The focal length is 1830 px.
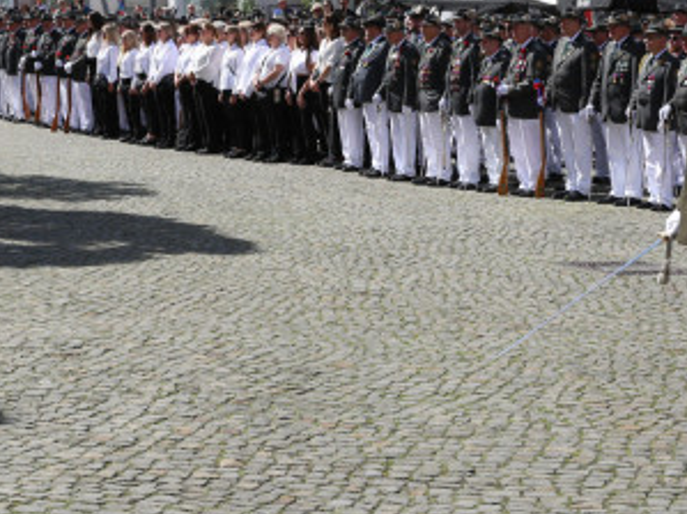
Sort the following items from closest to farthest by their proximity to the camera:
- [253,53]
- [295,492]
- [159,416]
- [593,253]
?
[295,492] → [159,416] → [593,253] → [253,53]

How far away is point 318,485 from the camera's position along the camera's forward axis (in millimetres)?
7070

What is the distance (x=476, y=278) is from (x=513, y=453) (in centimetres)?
514

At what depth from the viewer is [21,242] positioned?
47.9 ft

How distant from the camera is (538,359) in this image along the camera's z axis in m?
9.68

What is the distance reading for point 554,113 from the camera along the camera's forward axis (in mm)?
19600

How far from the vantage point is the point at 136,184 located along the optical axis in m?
19.9

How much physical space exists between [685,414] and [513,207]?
31.4 feet

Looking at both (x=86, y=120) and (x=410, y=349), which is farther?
(x=86, y=120)

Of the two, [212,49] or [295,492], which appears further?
[212,49]

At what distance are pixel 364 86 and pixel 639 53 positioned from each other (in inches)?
167

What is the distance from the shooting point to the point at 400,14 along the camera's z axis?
863 inches

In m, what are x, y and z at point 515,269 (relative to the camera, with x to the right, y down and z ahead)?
(1.23, 0.09, 13.22)

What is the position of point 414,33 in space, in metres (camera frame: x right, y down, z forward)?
(0.84, -2.63, 21.41)

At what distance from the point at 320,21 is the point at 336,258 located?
10.3 metres

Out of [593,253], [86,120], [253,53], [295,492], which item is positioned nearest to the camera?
[295,492]

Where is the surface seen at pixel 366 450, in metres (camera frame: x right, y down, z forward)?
(0.09, 0.80, 7.63)

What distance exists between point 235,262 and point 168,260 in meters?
0.50

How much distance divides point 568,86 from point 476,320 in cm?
830

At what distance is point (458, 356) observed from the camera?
9.74m

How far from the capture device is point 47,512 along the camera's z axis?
663 centimetres

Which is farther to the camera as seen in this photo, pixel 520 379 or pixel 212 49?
pixel 212 49

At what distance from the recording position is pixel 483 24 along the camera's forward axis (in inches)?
814
